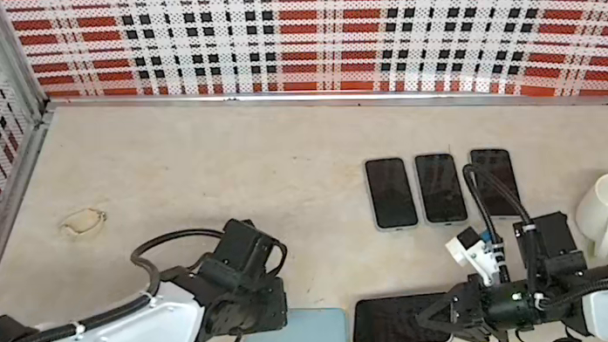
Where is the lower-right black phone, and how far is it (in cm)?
(443, 201), 106.7 cm
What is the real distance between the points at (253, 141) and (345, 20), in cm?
27.9
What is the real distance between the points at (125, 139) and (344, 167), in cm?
41.3
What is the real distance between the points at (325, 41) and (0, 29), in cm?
57.1
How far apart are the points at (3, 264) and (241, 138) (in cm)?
44.6
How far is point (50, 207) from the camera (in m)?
1.09
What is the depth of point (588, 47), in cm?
119.2
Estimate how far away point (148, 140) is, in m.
1.19
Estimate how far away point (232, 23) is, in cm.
115.7
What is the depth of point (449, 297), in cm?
82.7
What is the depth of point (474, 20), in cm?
116.3
